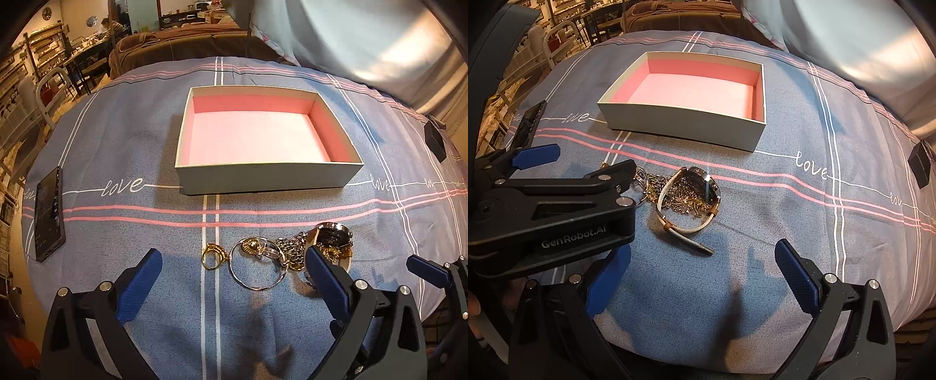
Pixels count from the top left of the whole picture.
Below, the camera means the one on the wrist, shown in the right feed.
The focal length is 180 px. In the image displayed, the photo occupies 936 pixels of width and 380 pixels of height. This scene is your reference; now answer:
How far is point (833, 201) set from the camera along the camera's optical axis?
0.637ft

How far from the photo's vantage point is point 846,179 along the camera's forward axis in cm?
20.9

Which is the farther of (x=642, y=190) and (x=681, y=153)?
(x=681, y=153)

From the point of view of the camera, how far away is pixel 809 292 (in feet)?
0.213

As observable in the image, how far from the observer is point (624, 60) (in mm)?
298

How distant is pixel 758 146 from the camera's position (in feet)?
0.696

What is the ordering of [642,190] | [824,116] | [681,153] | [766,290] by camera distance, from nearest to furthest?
[766,290] → [642,190] → [681,153] → [824,116]

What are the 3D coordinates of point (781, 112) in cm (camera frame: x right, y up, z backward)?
(12.5, 11.8, -24.1)

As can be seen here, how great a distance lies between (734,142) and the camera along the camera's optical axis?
200mm

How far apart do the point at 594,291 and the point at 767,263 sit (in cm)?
14.8

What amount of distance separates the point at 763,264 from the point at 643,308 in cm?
12.0

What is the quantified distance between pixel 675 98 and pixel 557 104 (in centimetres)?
26.4

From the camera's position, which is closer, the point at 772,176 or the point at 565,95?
the point at 772,176

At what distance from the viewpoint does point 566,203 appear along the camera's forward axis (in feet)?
0.182

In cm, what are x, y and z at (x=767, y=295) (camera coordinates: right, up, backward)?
(6.2, -10.1, -14.0)

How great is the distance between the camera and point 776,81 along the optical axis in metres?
0.273

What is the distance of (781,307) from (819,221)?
10.9 centimetres
